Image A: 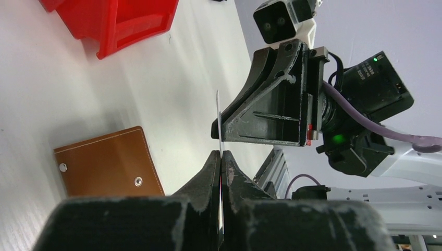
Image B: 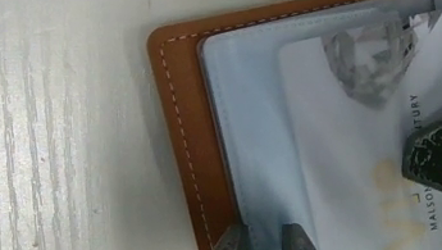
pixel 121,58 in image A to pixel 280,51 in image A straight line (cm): 17.4
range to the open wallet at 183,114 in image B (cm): 14.6
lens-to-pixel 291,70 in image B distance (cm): 14.0
